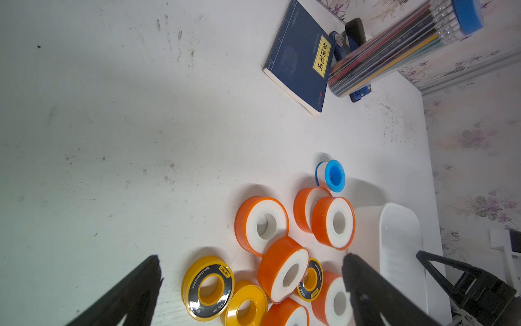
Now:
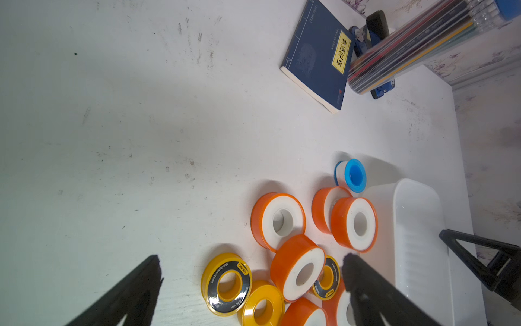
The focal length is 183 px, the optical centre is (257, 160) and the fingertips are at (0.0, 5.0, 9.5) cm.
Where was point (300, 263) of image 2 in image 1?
[287, 264]
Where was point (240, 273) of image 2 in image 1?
[222, 276]
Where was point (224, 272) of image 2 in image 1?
[206, 276]
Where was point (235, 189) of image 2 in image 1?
[217, 191]
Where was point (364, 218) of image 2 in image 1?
[342, 217]
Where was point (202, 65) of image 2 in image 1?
[183, 64]
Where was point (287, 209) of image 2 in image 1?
[271, 213]
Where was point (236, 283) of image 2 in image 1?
[218, 287]
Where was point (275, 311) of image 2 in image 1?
[258, 311]
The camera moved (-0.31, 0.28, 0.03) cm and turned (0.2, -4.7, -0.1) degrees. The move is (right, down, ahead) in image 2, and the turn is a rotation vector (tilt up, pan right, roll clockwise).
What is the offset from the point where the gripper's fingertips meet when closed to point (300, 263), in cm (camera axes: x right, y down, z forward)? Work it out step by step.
Match in image 1: (287, 264)
Lens distortion: small
Corrected for the turn = (287, 264) rotated by (-0.2, 4.7, 0.1) degrees = (303, 267)
Disparity in y = 267 - 263 = 4 px, too small to triangulate
Estimated depth ~ 21.1 cm
Right of the camera ~ 4.9 cm
Down from the camera ~ 11.1 cm
From the fingertips = (right, down, depth) - fingertips = (4.9, 11.1, 21.1) - (0.0, 5.0, 9.5) = (4.9, 6.1, 11.6) cm
If I closed now, would that point be between the fingertips? no
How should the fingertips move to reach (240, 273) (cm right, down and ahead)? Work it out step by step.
Match in image 1: (222, 276)
Lens distortion: small
Corrected for the turn = (222, 276) rotated by (-0.2, 4.7, 0.1) degrees = (237, 275)
Disparity in x = 237 - 240 = -3 px, too small to triangulate
Estimated depth ~ 20.8 cm
Right of the camera ~ -1.9 cm
Down from the camera ~ 12.0 cm
From the fingertips = (right, down, depth) - fingertips = (-1.9, 12.0, 20.8) - (0.0, 5.0, 9.5) = (-1.9, 7.0, 11.3) cm
If I closed now, would that point be between the fingertips? no
